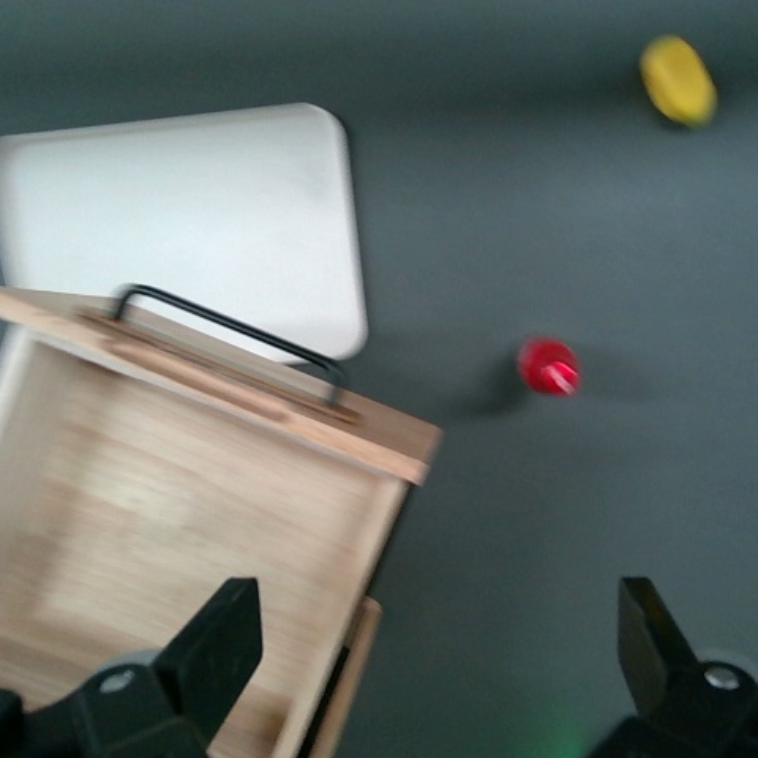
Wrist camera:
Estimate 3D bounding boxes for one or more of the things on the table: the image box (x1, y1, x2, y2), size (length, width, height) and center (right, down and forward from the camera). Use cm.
1. red cylindrical object: [518, 338, 581, 396], [4.9, 4.4, 15.8], [16.0, -1.7, 58.5] cm

